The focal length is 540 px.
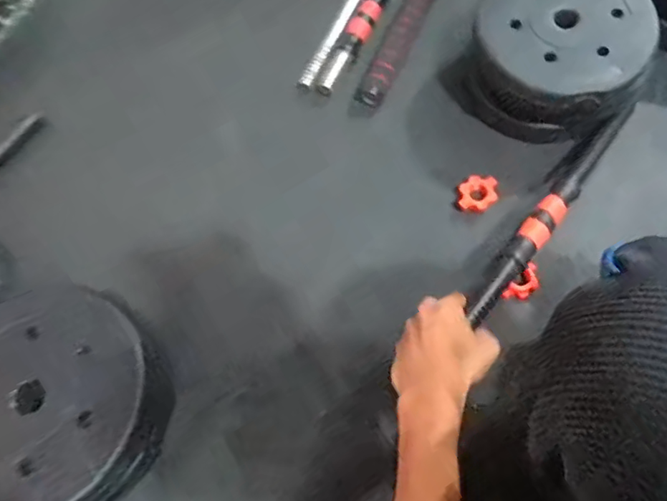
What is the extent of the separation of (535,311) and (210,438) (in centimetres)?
40.3

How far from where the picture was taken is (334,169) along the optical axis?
2.765 feet

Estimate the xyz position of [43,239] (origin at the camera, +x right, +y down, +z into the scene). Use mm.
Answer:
(-363, -18, 728)

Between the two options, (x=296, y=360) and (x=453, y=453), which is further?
(x=296, y=360)

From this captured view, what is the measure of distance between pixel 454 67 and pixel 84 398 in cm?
59.2

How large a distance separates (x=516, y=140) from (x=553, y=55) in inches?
5.95

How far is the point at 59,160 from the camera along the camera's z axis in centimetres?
75.3

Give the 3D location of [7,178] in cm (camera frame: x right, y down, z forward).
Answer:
(-40.8, -9.4, 72.3)

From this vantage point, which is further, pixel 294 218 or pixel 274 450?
pixel 294 218

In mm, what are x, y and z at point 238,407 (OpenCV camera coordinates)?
(-110, 185, 686)

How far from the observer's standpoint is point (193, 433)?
2.129ft

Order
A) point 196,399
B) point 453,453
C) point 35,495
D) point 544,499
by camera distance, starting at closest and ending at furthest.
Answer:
point 544,499
point 453,453
point 35,495
point 196,399

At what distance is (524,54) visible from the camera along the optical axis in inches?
23.70

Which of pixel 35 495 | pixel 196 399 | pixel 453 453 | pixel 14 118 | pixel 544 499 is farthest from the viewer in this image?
pixel 14 118

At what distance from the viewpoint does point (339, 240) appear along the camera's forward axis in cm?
87.0

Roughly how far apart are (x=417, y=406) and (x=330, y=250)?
1.435 ft

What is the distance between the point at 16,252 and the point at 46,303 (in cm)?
14.8

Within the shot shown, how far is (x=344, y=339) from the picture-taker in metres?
0.804

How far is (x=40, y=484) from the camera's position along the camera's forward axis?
1.778 feet

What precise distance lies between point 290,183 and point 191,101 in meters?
0.192

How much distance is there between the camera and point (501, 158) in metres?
0.736

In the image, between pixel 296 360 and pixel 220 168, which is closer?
pixel 296 360

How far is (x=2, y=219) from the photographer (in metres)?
0.709
